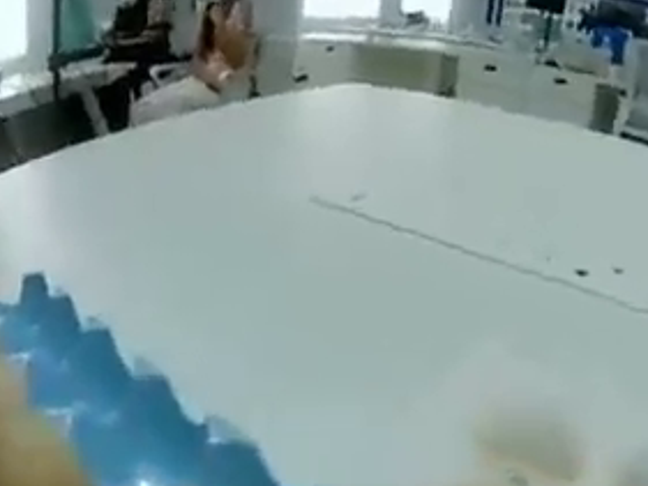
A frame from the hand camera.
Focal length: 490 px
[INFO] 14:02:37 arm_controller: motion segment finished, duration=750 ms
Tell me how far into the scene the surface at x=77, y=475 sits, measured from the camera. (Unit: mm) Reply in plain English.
The photo places the surface at x=77, y=475 at a depth of 116 mm.
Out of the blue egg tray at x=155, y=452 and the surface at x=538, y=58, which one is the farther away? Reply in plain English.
Seen from the camera, of the blue egg tray at x=155, y=452 and the surface at x=538, y=58 the further one is the surface at x=538, y=58.
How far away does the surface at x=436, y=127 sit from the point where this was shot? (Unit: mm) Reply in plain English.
The range from the camera to the surface at x=436, y=127 is 681 mm.
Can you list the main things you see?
White table, bumpy blue object, seated person, drawers, windows
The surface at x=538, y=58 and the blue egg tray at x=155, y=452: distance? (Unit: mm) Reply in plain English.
The distance separating the surface at x=538, y=58 and the blue egg tray at x=155, y=452 is roughly 2571 mm.
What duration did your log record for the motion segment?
750 ms
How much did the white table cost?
I can't tell its price from a photo.
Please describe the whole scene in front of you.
A large white tabletop fills most of the view, with a thin dark line and a few small dark specks on it. A bumpy blue object is at the lower left, and there are blurry shapes along the bottom edge. In the background, someone is sitting near bright windows and white drawers.
